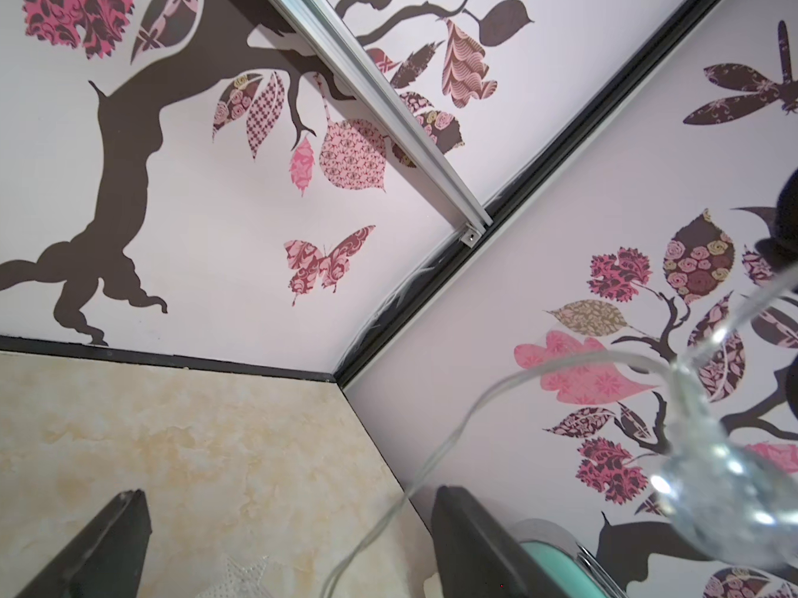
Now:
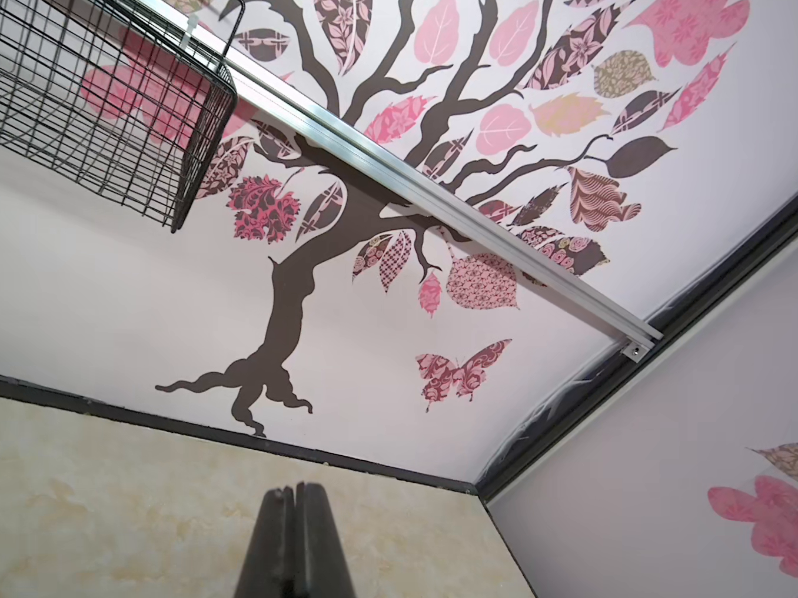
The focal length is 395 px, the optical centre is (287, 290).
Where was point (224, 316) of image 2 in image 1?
[25, 172]
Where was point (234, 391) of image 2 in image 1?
[55, 288]
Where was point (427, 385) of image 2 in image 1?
[294, 276]
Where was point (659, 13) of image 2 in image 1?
out of view
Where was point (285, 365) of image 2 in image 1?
[128, 251]
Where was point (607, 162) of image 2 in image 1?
[479, 23]
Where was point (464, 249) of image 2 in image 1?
[341, 110]
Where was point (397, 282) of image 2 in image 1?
[266, 146]
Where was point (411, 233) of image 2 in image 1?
[284, 77]
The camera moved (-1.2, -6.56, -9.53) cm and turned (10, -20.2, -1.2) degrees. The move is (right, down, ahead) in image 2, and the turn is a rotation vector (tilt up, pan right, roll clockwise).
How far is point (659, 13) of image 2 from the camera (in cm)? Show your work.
Same point in image 1: out of view, so can't triangulate
Estimated depth: about 41.9 cm
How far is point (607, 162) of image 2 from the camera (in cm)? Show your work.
Same point in image 1: (479, 23)
Lens distortion: small, but non-square pixels can throw off triangulation
Estimated depth: about 51.2 cm
